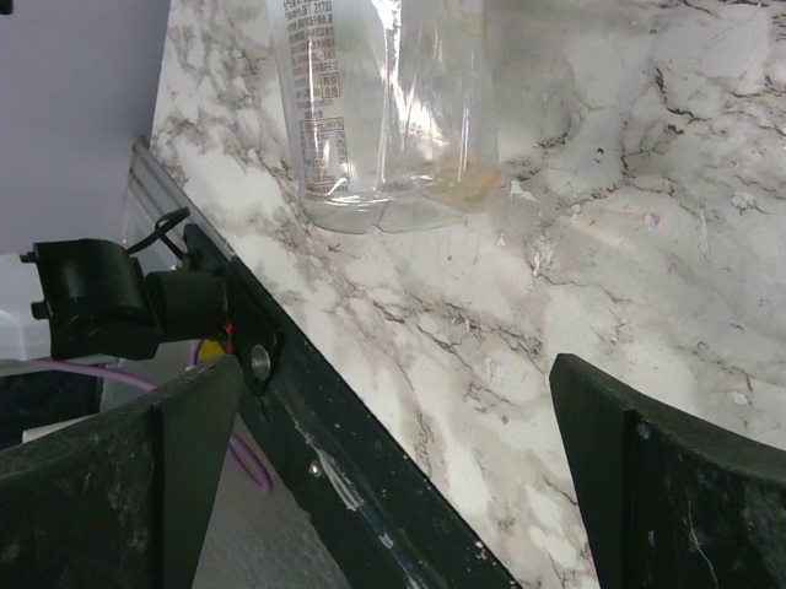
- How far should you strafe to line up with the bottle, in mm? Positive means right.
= -1
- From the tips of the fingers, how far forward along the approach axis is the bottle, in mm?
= 53
